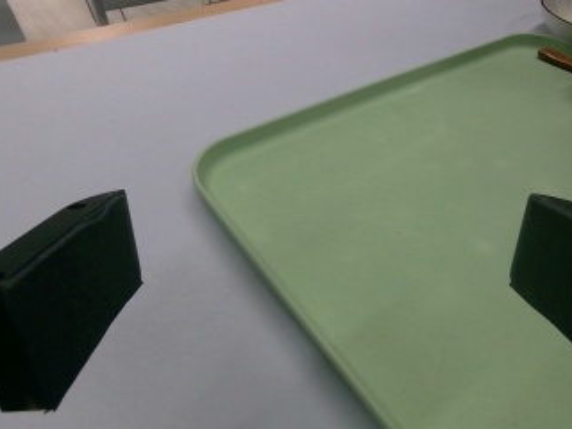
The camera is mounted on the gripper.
Question: Under 300 millimetres from the camera, the point at <201, 383>?
Answer: yes

Question: Is the point at <515, 211> less than 300 millimetres out from the lens?
Answer: yes

Question: Work out how far the point at <431, 238> is from the point at <542, 172>. In mm, please.
Answer: 102 millimetres

Question: Measured from the camera, is the point at <431, 238> farther than the point at <542, 172>?
Answer: no

Question: The point at <18, 179> — depth in mm?
Answer: 238 millimetres

Question: In this image, is the point at <267, 227> over 300 millimetres away from the camera?
Answer: no

Question: Let me know whether the point at <185, 218> is farther from the camera than 300 millimetres.
Answer: no

